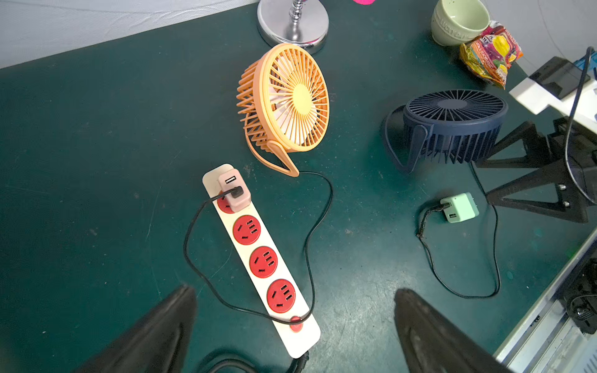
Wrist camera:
Q: If we want the power strip and the adapter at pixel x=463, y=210 less likely to touch, which way should the adapter be nudged sideways in the picture, right or left?
A: right
Q: Sliding the adapter straight sideways out of the frame, which way is the longer trip, right or left?
A: left
Q: If the pink plug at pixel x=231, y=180 slid steadily leftward across the picture while the dark blue fan stayed put, would their side-to-side gap shrink at first?
A: no
Q: Should the operator aim the camera further left or right to frame the dark blue fan in the middle?
A: right
